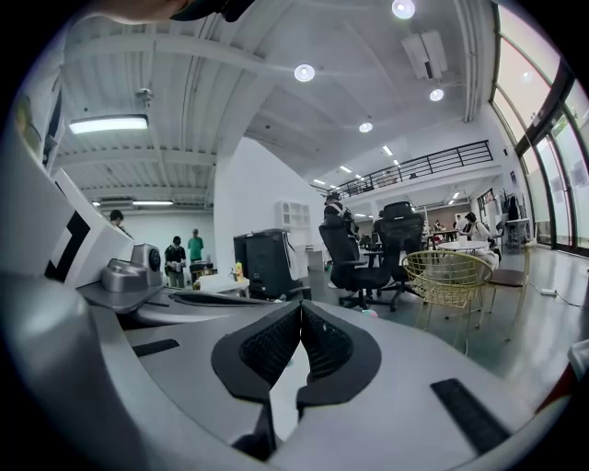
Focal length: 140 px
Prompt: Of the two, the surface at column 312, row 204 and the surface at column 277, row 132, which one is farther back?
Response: The surface at column 277, row 132.

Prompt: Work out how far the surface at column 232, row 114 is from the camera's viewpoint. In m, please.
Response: ~1.2 meters.

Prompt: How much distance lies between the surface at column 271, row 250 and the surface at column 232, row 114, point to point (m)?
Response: ~1.7 meters.

